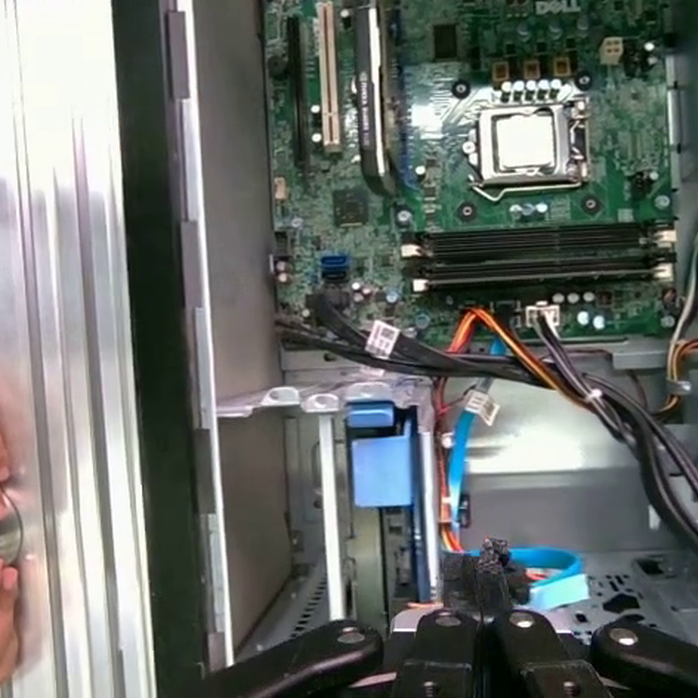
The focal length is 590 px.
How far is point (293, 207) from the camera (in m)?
0.36
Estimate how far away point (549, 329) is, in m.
0.32
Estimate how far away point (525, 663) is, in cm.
9.8
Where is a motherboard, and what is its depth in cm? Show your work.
Position in the image: (472, 142)
Edge pixels: (273, 167), (670, 161)
Apparent size = √((670 − 273)² + (167 − 161)²) = 397 px
Actual size ≈ 24.3 cm
Depth = focal length × actual size ÷ apparent size = 590 × 24.3 ÷ 397 = 36.1 cm
